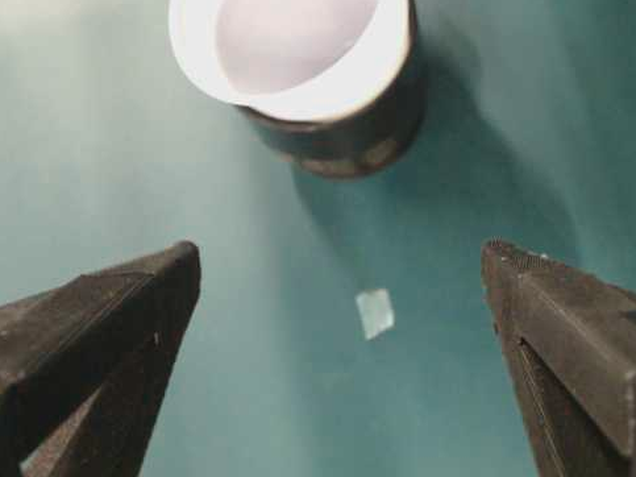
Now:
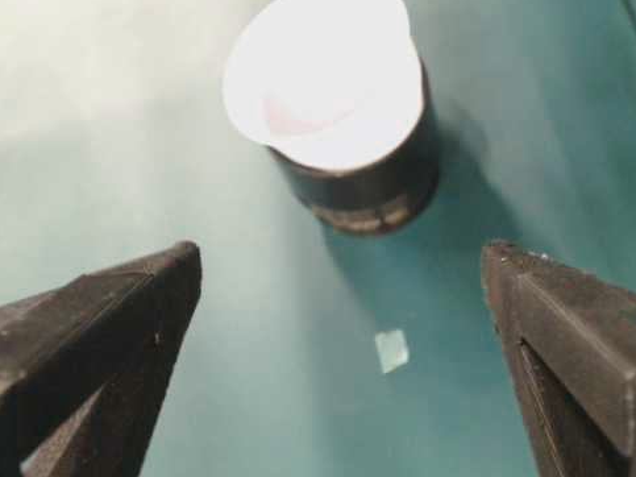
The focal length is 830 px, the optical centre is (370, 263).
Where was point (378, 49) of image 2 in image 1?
out of view
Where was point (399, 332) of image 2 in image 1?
[383, 292]
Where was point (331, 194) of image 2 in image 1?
[304, 145]
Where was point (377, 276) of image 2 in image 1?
[357, 226]
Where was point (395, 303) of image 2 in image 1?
[379, 259]
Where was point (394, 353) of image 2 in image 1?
[378, 316]
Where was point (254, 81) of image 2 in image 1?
[205, 9]
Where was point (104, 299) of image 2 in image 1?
on the gripper
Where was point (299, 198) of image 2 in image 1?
[266, 142]
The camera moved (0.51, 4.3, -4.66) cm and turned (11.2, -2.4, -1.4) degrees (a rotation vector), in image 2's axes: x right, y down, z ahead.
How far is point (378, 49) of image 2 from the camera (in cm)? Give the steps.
In image 1: out of view, so can't triangulate
Depth ≈ 33.9 cm
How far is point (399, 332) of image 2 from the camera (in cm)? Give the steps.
In image 1: (383, 292)
Lens distortion: small
Corrected for the turn = (383, 292) rotated by (-11.2, 2.4, 1.4) degrees = (416, 459)
Shift in y = 459 − 332 = 127 px
Pixels from centre = 459 − 263 = 196 px
Depth = (focal length × move down − pixels from centre × move ahead) / shift = (830 × 4.3 − 196 × (-4.66)) / 127 = (3569 − (-913.36)) / 127 = 4482.36 / 127 = 35.3 cm
